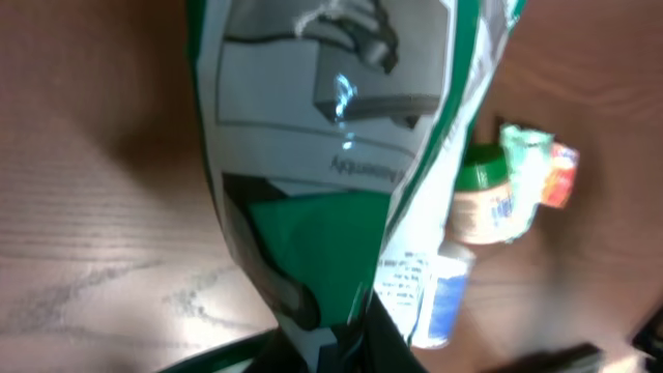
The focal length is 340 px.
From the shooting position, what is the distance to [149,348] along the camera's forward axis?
0.25m

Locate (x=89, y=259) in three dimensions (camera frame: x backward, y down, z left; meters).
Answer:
(-0.226, 0.049, 0.166)

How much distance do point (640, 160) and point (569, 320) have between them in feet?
0.95

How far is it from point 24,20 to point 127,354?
0.23 meters

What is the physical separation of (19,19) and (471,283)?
1.522 ft

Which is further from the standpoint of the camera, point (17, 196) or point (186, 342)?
point (186, 342)

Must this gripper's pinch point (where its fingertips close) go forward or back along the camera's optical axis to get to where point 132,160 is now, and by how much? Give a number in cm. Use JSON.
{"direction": "forward", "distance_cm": 13.1}

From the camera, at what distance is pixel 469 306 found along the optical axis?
16.39 inches

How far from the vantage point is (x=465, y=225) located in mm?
320

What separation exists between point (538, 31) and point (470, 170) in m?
0.22

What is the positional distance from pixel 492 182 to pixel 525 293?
0.855 ft

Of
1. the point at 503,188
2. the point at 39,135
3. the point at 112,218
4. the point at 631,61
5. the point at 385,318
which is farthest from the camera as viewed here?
the point at 631,61

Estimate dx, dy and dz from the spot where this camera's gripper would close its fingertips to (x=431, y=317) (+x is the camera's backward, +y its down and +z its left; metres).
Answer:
(-0.183, 0.075, -0.082)

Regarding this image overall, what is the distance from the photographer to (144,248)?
0.786 feet

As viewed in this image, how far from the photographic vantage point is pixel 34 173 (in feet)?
0.67

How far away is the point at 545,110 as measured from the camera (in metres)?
0.41

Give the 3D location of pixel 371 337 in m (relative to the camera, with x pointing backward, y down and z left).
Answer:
(-0.066, 0.029, -0.007)

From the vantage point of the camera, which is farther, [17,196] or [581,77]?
[581,77]

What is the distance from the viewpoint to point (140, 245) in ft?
0.78

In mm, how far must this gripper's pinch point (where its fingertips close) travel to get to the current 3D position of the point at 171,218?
190

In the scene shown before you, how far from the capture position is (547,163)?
1.256ft

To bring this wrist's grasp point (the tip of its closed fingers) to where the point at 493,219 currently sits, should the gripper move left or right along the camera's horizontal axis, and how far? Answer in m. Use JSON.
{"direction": "right", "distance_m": 0.147}

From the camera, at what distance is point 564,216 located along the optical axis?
47.6cm

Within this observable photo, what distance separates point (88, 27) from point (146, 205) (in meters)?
0.12

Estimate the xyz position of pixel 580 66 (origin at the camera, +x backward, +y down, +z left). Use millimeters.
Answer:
(-432, -156, -320)

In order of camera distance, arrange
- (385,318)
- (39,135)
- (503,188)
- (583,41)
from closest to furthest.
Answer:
(385,318) → (39,135) → (503,188) → (583,41)

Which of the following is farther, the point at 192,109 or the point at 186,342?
the point at 186,342
